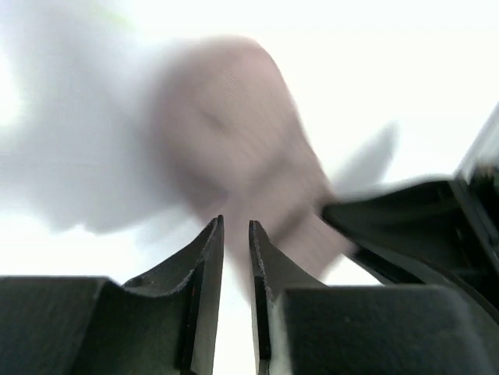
For the fingertips to be even with the grey-beige ribbed fabric roll, the arm must advance 4 cm.
